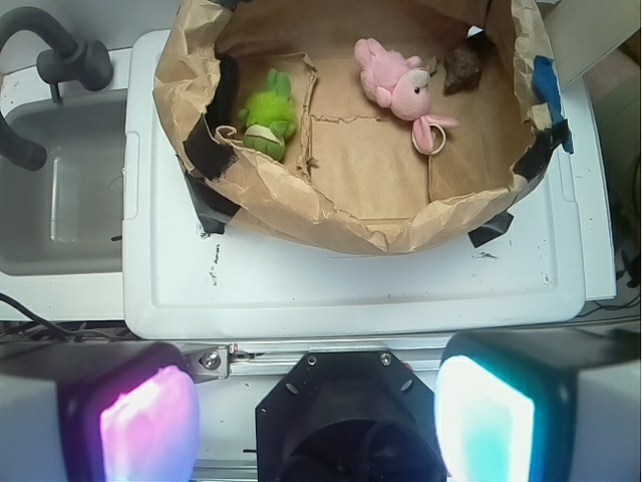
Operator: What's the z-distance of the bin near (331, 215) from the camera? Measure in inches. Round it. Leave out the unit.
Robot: 6
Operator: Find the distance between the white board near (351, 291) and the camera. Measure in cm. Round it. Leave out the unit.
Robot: 28
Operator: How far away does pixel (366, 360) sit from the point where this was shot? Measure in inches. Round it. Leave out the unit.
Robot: 11
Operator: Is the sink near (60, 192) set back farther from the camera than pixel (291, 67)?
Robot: Yes.
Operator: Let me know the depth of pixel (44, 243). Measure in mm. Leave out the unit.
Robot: 337
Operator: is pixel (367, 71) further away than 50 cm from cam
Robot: No.
